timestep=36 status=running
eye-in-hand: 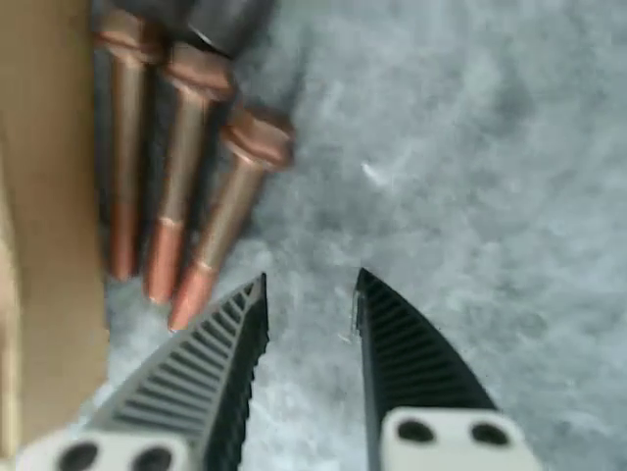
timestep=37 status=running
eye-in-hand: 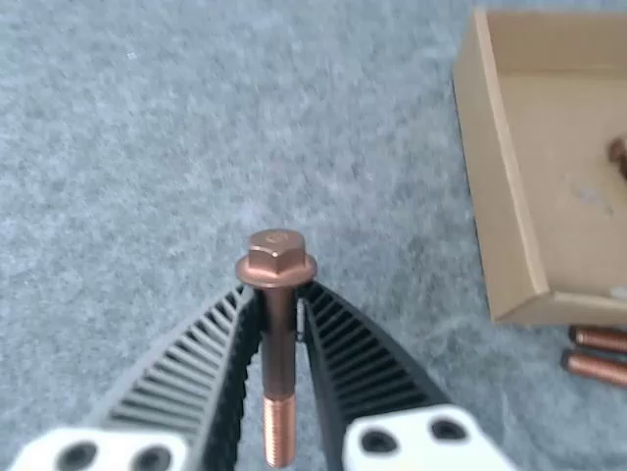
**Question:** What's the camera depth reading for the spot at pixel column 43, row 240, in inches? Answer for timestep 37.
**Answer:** It's roughly 8.4in from the lens.

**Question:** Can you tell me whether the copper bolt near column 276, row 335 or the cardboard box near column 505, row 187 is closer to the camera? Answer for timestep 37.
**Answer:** The copper bolt sits closer.

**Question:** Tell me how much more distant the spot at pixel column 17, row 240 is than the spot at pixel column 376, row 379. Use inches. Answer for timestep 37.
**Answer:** 5.0in more distance.

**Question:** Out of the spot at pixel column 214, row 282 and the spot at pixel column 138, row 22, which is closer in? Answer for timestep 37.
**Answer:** Looks like the spot at pixel column 214, row 282.

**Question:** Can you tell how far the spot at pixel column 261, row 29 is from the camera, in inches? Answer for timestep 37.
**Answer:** 10.8in.

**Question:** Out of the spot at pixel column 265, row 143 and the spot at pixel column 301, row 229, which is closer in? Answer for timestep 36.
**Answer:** Should be the spot at pixel column 265, row 143.

